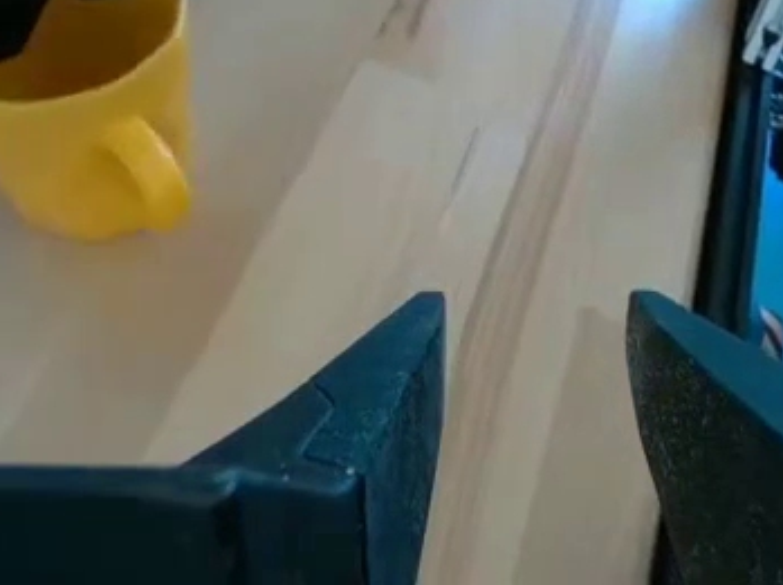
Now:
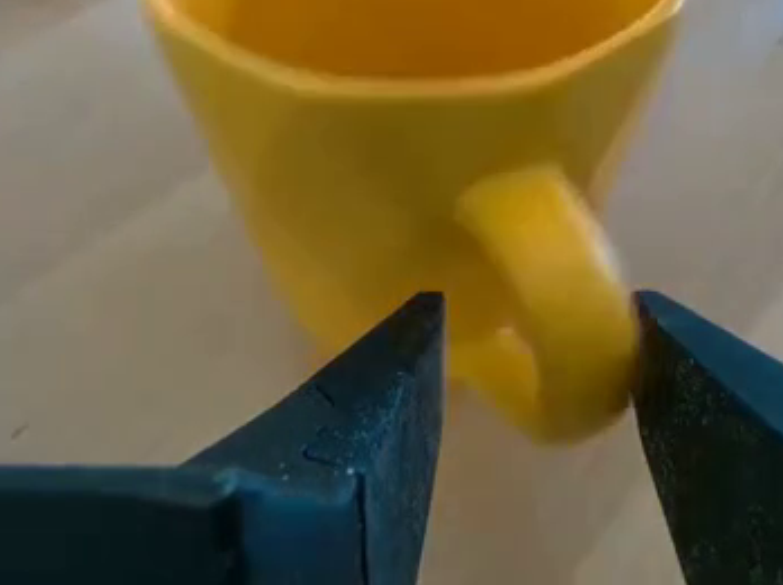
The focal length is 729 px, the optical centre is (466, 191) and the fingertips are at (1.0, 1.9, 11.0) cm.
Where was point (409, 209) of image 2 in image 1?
[81, 147]
